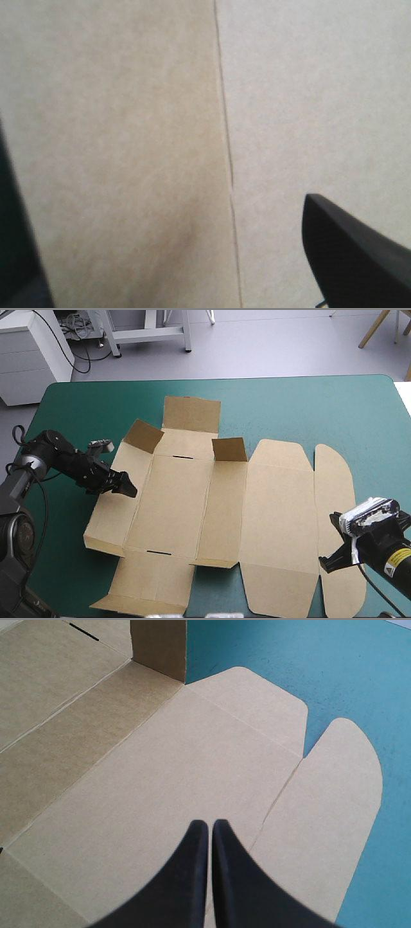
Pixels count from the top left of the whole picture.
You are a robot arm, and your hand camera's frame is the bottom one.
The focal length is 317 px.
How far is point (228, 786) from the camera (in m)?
0.359
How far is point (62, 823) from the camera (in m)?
0.310
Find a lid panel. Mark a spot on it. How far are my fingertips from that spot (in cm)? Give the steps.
Where the fingertips would meet: pixel (208, 842), depth: about 12.2 cm
Lid panel: pixel (193, 767), depth: about 36.6 cm
Forward = object depth - fingertip depth = 36.6 - 12.2 = 24.4 cm
Right of the fingertips: about -1.4 cm
Down from the fingertips: about -2.2 cm
Straight-line distance = sqrt(forward^2 + right^2 + down^2) = sqrt(24.4^2 + (-1.4)^2 + (-2.2)^2) = 24.5 cm
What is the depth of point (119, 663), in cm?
44.6
